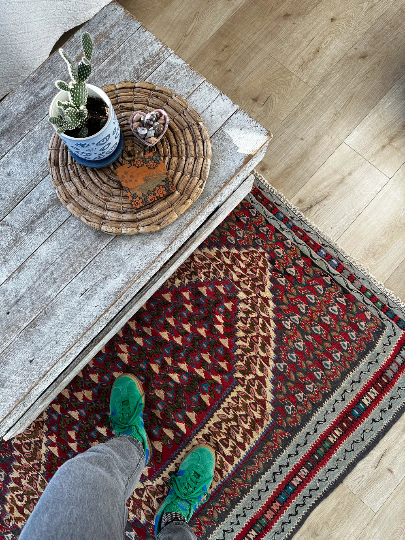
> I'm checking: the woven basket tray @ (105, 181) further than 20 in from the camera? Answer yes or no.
yes
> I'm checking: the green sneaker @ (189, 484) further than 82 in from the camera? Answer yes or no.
no
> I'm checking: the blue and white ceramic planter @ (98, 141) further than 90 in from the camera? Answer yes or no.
no
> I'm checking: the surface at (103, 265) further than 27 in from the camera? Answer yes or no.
yes
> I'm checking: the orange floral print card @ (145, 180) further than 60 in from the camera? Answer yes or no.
no
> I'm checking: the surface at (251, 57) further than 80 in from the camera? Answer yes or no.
no
